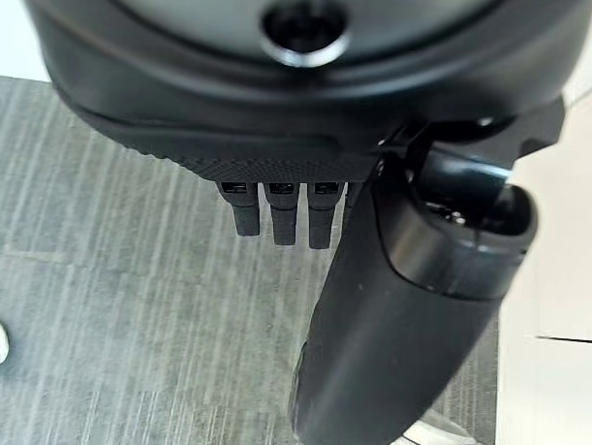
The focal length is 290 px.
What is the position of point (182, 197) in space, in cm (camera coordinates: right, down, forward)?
(-24.1, -5.3, 63.1)

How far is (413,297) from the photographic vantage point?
0.204 feet

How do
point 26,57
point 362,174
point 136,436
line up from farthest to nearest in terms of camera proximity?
point 26,57 > point 136,436 > point 362,174

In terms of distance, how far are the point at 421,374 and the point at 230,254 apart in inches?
22.31

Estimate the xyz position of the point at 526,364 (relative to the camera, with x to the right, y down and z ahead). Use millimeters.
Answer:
(406, 249, 492)

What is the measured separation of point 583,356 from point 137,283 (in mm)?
760

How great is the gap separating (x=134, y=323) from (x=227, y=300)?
7.08 inches

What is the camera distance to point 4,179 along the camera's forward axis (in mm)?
614

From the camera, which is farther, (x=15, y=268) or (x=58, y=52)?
(x=15, y=268)

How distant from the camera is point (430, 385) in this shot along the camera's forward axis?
7.3 cm

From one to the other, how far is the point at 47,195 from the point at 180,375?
0.454 meters

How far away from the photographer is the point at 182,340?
22.47 inches

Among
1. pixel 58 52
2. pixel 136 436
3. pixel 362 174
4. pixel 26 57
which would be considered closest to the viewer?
pixel 58 52

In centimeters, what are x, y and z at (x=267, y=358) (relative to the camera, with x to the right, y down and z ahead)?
(-5.6, 26.9, 57.3)

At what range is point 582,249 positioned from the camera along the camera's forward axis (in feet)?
1.413

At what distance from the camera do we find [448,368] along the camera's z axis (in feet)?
0.230

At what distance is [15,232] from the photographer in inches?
23.37

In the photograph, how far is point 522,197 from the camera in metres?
0.062

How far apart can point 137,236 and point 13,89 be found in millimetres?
437

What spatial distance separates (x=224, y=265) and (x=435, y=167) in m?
0.585

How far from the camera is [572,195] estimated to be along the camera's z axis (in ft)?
1.518

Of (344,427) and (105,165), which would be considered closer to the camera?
(344,427)

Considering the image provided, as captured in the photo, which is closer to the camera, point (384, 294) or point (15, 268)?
point (384, 294)
